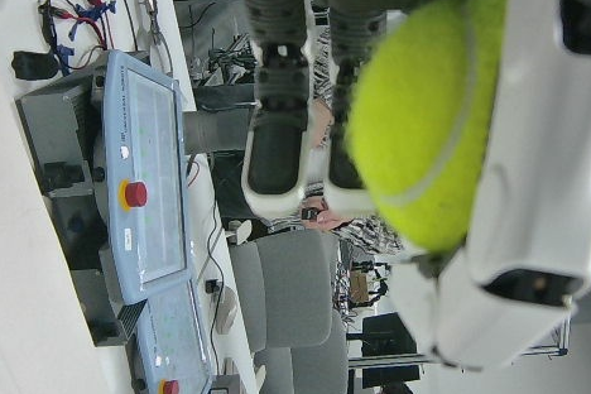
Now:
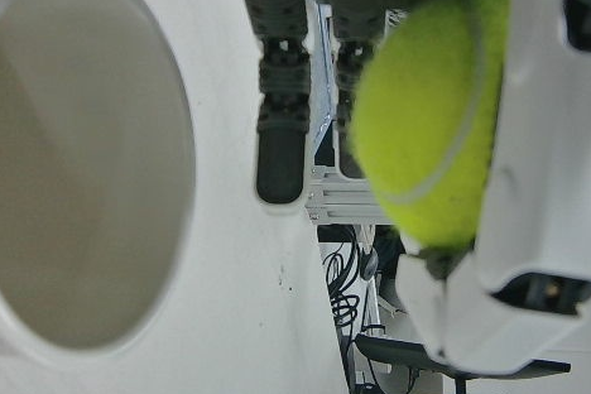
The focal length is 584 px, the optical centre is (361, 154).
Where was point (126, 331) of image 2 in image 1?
out of view
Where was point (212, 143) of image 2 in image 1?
out of view
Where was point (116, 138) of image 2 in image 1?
out of view
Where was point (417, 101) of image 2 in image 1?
moved
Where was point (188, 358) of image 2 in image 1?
out of view
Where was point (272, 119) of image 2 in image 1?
moved
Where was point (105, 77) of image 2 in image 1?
out of view
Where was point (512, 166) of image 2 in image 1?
moved
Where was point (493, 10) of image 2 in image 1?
moved
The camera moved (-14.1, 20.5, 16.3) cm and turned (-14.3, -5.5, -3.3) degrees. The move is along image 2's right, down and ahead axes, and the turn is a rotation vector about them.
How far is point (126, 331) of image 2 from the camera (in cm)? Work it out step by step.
Same point in image 1: out of view, so can't triangulate
Estimated depth: about 14.7 cm
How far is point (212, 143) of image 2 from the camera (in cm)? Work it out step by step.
Same point in image 1: out of view, so can't triangulate
Estimated depth: about 41.4 cm
